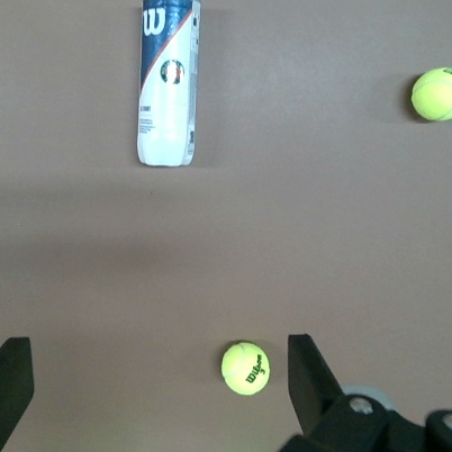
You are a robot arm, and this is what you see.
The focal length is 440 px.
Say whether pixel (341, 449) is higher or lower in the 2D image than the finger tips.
lower

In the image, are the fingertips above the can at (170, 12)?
no

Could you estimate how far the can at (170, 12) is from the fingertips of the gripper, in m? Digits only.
0.437

